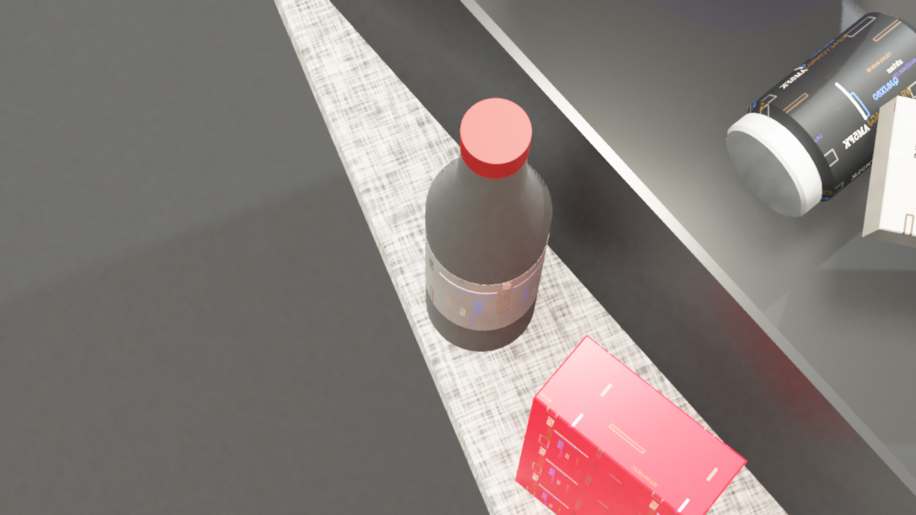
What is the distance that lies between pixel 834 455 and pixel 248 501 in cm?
94.7

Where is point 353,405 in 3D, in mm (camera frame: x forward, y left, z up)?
(1695, 101, -143)

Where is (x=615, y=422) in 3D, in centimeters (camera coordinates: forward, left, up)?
(75.6, -6.8, -7.1)

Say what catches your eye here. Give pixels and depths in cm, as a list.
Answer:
- bottle [486,232]: 79.5 cm

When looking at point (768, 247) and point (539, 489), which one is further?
point (768, 247)

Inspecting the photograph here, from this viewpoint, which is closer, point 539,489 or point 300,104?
point 539,489

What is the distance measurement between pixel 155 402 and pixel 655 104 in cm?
83.9

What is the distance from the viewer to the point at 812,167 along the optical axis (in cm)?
92.0

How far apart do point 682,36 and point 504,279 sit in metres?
0.246

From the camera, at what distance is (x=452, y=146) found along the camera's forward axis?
0.986m

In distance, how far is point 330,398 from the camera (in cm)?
169.7

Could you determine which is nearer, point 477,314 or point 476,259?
point 476,259

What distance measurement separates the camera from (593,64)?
1001 millimetres

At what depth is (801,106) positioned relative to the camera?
3.029 ft

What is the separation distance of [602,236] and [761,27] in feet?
0.678

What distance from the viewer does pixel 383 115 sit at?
992mm

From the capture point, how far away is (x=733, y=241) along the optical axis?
3.172ft

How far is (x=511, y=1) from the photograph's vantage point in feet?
3.325
